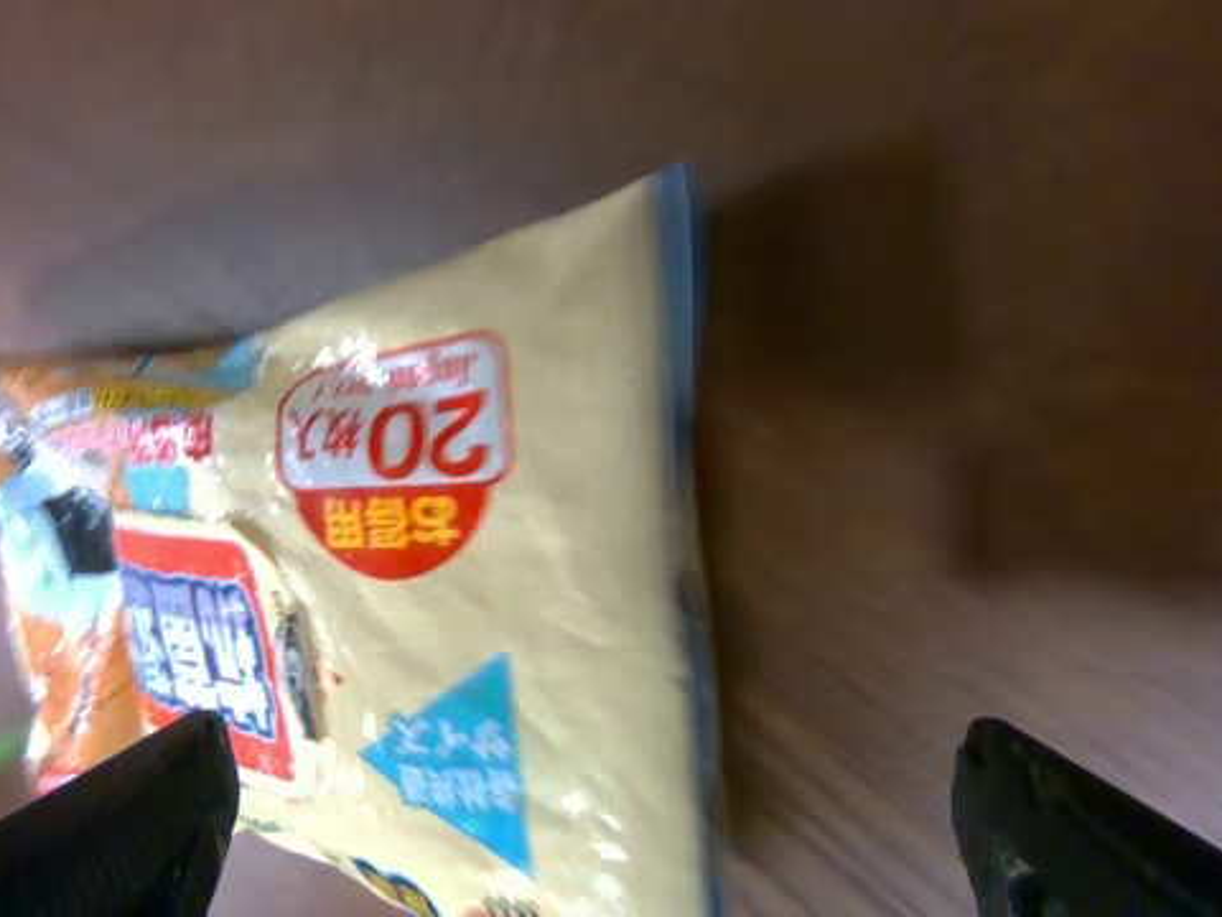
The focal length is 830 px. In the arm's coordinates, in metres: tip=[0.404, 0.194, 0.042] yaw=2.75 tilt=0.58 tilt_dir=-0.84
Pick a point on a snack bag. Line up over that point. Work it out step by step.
Snack bag: at (342, 518)
Where the gripper would land: (676, 682)
Error right in the image: about -0.049 m
Error up in the image: about 0.020 m
Image right, in the arm's axes = (cos(yaw), sin(yaw)) = (cos(2.75), sin(2.75)) = (-0.924, 0.382)
Image up, in the arm's axes = (-sin(yaw), cos(yaw)) = (-0.382, -0.924)
Move = error right * image right + error up * image up = -0.049 * (-0.924, 0.382) + 0.020 * (-0.382, -0.924) = (0.038, -0.037) m
Goal = tip + move = (0.404, 0.194) + (0.038, -0.037) = (0.442, 0.157) m
Length of the move = sqrt(0.038^2 + (-0.037)^2) = 0.053 m
Lined up before the move (within 0.02 m)? 0.053 >= 0.02, so no
